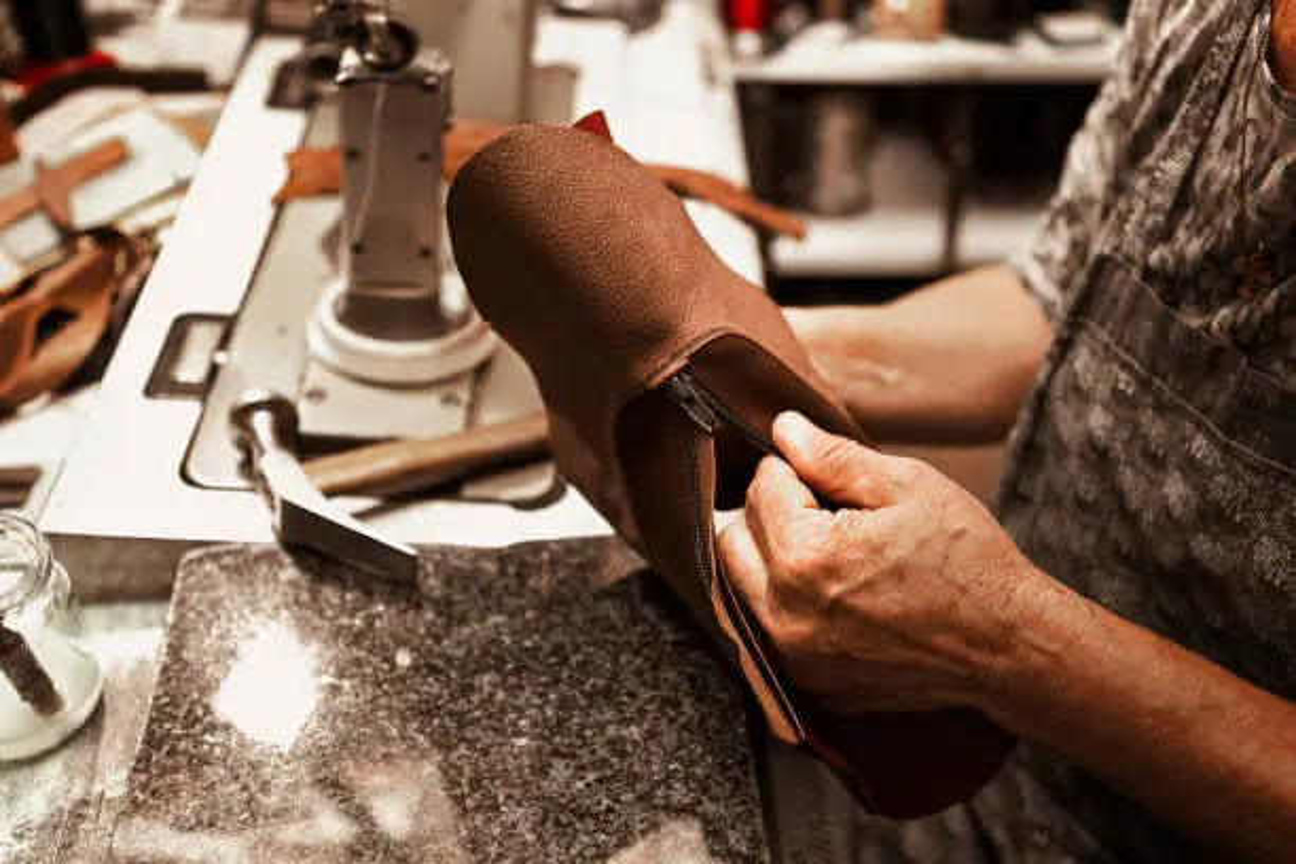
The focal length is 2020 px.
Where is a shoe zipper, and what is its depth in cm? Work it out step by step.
Location: (702, 530)
Edge pixels: (685, 373), (799, 733)
Size in pixels = sqrt((799 - 685)**2 + (733 - 373)**2) = 378 px
Physical size ~ 13.5 cm
Distance from the camera = focal length * physical size / size in pixels = 2020 * 13.5 / 378 = 72.1 cm
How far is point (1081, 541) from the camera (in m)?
0.87
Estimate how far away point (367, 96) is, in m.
0.84
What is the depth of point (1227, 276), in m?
0.80
